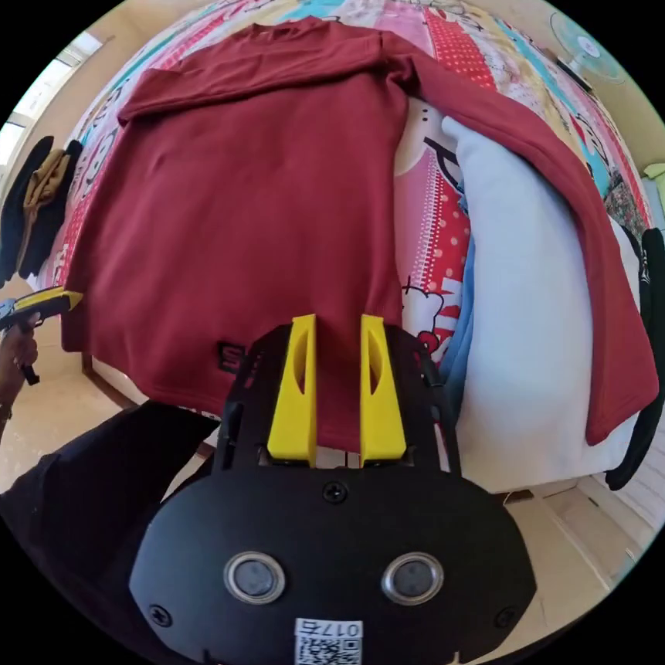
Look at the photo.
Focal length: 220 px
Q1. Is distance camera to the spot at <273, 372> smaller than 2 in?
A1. No.

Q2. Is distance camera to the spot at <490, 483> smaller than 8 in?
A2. Yes.

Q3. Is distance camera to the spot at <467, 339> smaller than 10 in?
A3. Yes.

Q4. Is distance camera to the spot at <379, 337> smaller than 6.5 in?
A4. Yes.

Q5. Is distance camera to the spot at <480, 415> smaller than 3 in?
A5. No.

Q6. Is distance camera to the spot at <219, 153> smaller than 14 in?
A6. Yes.

